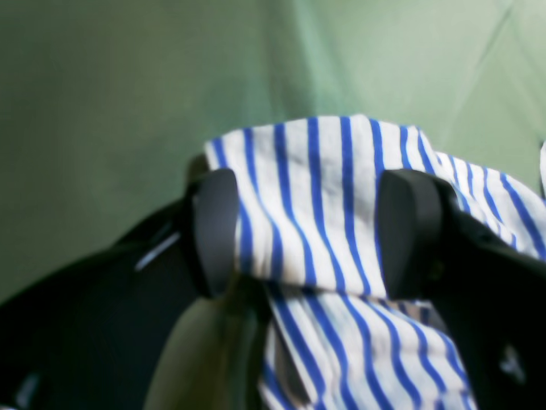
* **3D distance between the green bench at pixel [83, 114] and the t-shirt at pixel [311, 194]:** 5 in
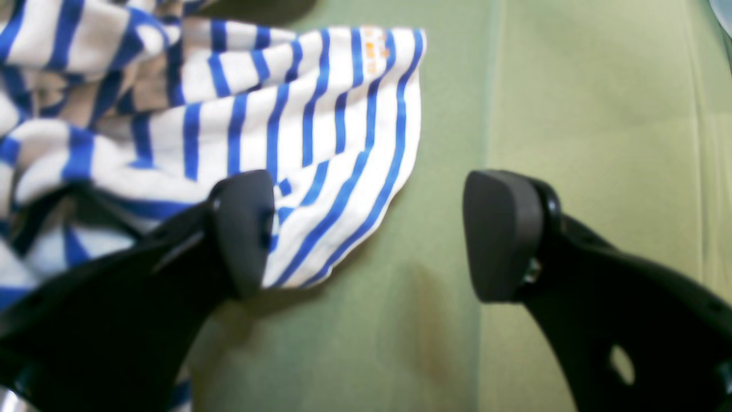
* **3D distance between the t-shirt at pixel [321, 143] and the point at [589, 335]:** 5 in
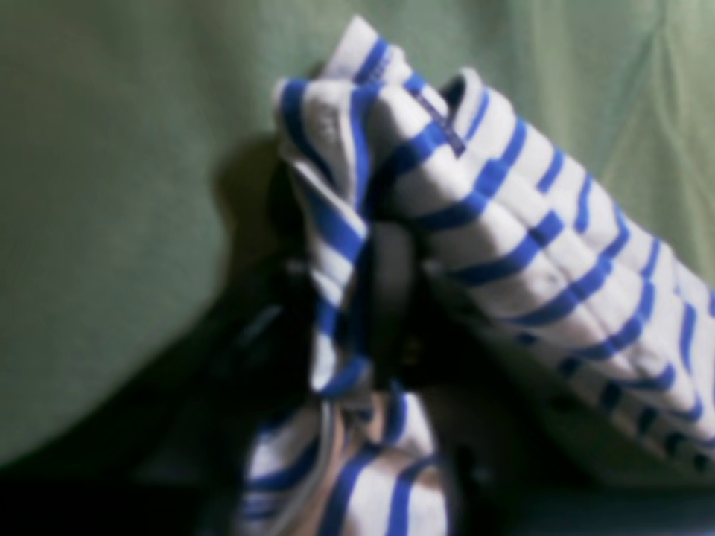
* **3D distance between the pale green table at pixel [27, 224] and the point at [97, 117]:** 1 in
